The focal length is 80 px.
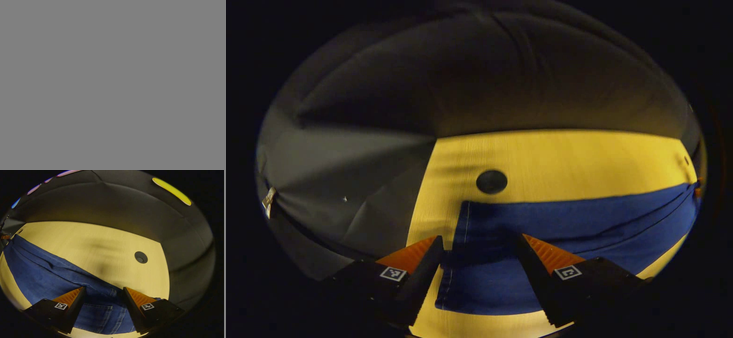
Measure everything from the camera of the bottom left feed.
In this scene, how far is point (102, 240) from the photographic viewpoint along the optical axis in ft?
0.819

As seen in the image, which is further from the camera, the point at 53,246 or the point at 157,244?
the point at 157,244

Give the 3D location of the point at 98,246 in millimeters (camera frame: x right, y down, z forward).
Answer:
(-40, -28, 230)

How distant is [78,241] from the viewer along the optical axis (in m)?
0.220

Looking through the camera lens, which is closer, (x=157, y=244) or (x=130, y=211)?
(x=130, y=211)

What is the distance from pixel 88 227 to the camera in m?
0.276

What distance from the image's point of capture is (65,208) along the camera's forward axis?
7.71 inches

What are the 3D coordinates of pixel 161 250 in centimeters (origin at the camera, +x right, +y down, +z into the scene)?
(24.7, -2.2, 31.2)

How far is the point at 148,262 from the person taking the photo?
0.242 m

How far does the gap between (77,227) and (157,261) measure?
0.357 metres

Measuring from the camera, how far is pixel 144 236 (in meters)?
0.327

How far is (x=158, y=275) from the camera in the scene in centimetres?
22.1

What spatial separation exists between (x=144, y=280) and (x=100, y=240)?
0.202 meters

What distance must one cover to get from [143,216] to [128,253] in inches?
6.31

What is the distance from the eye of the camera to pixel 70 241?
214mm

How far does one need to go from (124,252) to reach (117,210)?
0.164 m

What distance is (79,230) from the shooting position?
0.825 feet

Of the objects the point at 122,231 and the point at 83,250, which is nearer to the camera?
the point at 83,250

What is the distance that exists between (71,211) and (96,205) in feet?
0.356

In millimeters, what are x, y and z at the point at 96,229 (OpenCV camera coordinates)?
(-58, -111, 278)

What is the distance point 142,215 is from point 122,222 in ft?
0.283
